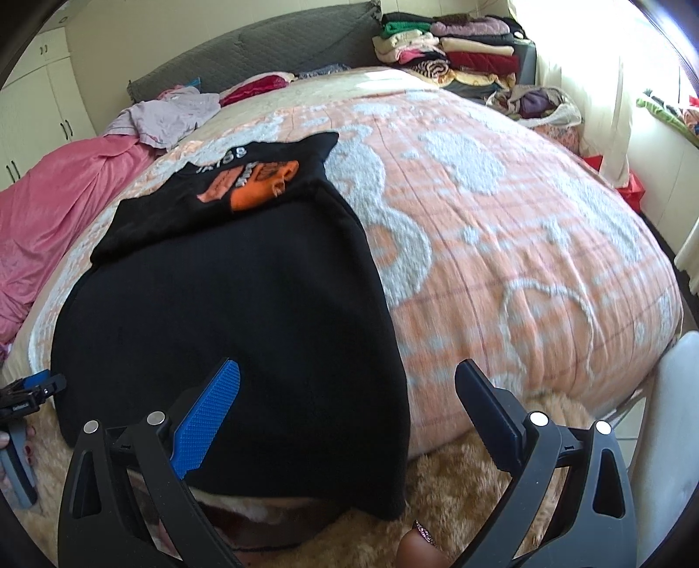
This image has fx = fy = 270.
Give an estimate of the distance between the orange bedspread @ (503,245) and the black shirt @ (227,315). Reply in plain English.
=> They're about 21.0 cm apart.
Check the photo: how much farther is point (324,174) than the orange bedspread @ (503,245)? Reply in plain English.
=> My estimate is 8.0 cm.
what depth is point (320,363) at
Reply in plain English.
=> That's 15.1 cm.
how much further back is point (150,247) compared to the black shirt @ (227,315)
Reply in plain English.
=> That's about 6.4 cm.
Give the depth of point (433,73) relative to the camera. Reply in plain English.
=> Estimated at 111.3 cm.
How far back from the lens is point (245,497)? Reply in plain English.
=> Depth: 13.0 cm.
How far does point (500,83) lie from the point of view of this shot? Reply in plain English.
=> Approximately 109.6 cm.
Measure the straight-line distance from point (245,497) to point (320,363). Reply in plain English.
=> approx 11.3 cm
